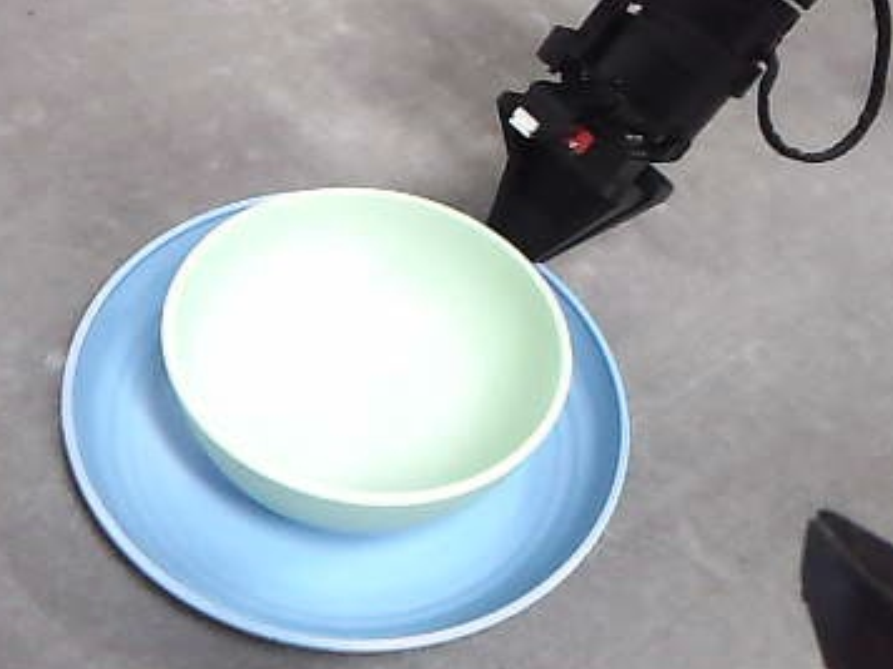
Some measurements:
Input: Sliding the plate at (277,577) straight sideways out of the frame, which way is the shorter trip, left or right?
Output: left
Input: Taking min over x of the image's centre point and the plate at (277,577), which would be picked, the centre or the object?
Output: the object
